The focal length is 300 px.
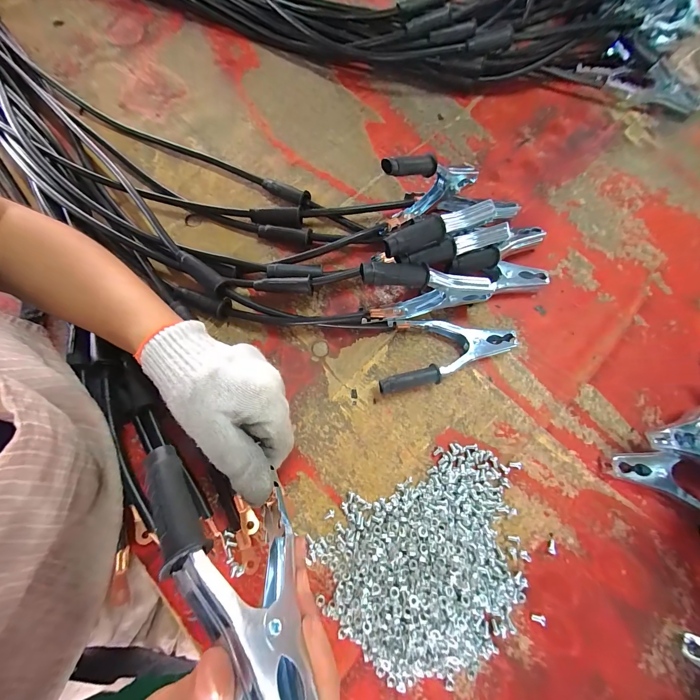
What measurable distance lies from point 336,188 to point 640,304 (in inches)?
15.75

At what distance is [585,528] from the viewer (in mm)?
288

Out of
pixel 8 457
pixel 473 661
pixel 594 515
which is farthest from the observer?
pixel 594 515

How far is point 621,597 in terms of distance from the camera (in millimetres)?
273

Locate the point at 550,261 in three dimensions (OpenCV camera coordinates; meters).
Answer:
(0.247, -0.109, 0.372)

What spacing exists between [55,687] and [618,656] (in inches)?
17.97

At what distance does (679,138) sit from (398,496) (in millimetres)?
643

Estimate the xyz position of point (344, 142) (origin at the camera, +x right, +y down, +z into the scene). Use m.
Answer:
(-0.008, -0.289, 0.420)

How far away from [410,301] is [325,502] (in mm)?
221

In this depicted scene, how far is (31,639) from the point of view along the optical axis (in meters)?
0.210

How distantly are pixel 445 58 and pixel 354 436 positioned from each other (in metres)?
0.530

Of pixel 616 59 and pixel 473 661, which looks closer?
pixel 473 661

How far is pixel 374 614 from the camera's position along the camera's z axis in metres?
0.257

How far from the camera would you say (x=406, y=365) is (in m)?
0.328

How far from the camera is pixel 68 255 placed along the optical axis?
239mm

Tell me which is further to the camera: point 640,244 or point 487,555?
point 640,244

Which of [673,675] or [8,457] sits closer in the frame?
[8,457]

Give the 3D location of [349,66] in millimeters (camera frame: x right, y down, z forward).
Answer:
(-1, -427, 455)

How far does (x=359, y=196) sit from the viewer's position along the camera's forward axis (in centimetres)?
39.3

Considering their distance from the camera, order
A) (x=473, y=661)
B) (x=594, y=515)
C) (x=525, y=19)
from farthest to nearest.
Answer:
(x=525, y=19), (x=594, y=515), (x=473, y=661)

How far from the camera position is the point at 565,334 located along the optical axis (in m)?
0.347

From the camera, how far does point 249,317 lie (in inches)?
12.75

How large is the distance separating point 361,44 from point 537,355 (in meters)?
0.492
